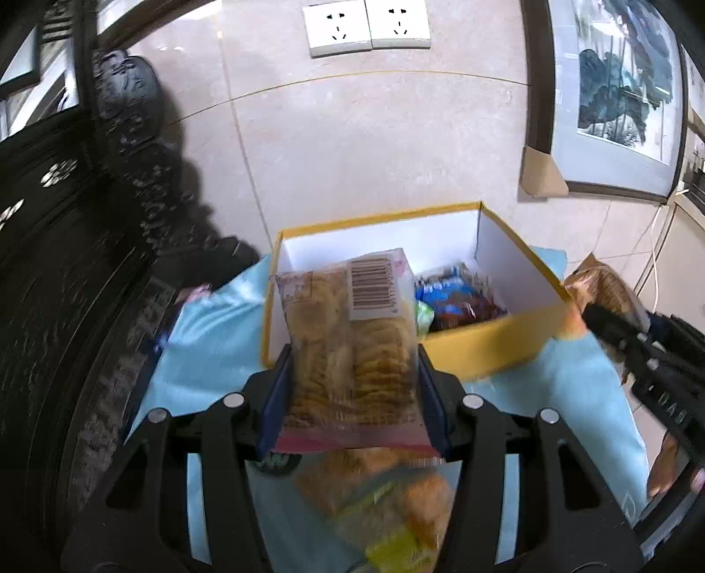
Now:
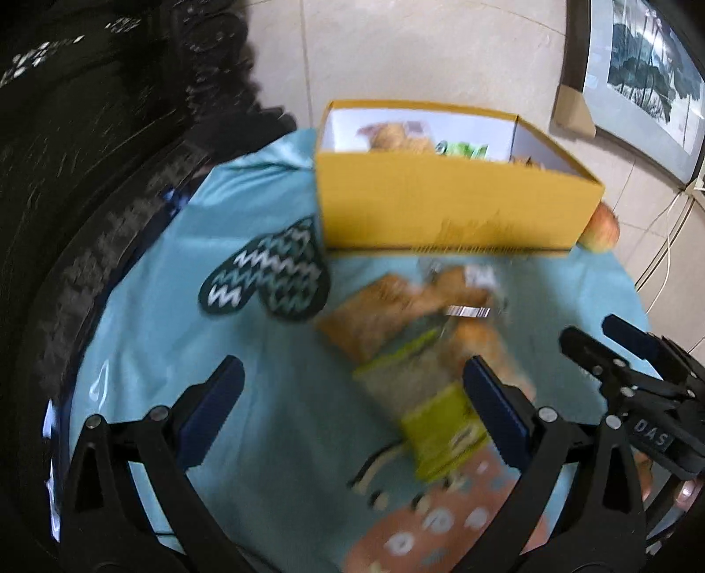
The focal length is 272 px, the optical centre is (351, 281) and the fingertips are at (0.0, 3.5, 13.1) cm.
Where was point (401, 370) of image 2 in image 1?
[364, 516]
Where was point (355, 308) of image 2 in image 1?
[323, 469]
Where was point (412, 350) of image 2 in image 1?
[372, 500]
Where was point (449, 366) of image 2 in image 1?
[401, 513]
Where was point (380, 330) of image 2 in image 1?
[344, 490]
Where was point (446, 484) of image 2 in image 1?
out of view
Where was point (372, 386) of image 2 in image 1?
[342, 528]
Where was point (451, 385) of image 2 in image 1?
[403, 526]
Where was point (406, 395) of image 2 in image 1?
[367, 536]
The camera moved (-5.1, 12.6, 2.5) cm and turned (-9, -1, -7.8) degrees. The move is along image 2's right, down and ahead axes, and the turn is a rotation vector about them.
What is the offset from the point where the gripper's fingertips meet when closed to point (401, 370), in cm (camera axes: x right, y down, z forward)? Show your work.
In image 1: (364, 516)
Lens distortion: too large to triangulate
Estimated depth ≈ 19.2 cm
Right of the camera ≈ 3.7 cm
Down from the camera ≈ 6.6 cm
Offset = (right, down, depth) - fingertips = (3.7, 6.6, 19.2) - (0.0, 3.5, 13.1) = (3.7, 3.1, 6.1) cm
Would the fingertips close on that exact spot? no
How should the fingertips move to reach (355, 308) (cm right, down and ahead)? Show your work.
In image 1: (323, 469)
Lens distortion: too large to triangulate
Estimated depth ≈ 22.8 cm
Right of the camera = (x - centre x) · depth / focal length = (355 - 351) · 22.8 / 272 = 0.3 cm
Down from the camera = (y - centre y) · depth / focal length = (308 - 281) · 22.8 / 272 = 2.3 cm
Offset = (right, down, depth) - fingertips = (0.3, 2.3, 22.8) - (0.0, 3.5, 13.1) = (0.3, -1.2, 9.7) cm
Would the fingertips close on that exact spot? no
